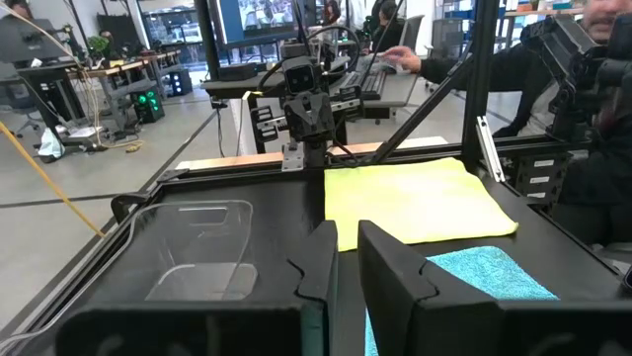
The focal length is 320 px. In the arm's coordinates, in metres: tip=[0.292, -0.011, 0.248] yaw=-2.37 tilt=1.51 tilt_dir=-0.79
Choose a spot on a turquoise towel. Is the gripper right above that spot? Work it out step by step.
Turquoise towel: at (481, 265)
Spot straight below the gripper: below the picture
Offset right in the picture ≈ 0.189 m
Offset up in the picture ≈ 0.260 m
Picture right, in the arm's axes = (cos(yaw), sin(yaw)) = (cos(-2.37), sin(-2.37)) = (-0.717, -0.697)
Picture up, in the arm's axes = (-sin(yaw), cos(yaw)) = (0.697, -0.717)
Move = offset right × picture right + offset up × picture up = 0.189 × (-0.717, -0.697) + 0.260 × (0.697, -0.717) = (0.046, -0.318) m
Goal = tip + move = (0.292, -0.011) + (0.046, -0.318) = (0.338, -0.329) m
Distance to move = √(0.046² + (-0.318)²) = 0.321 m
Lined up (within 0.02 m)? 0.321 ≥ 0.02, so no
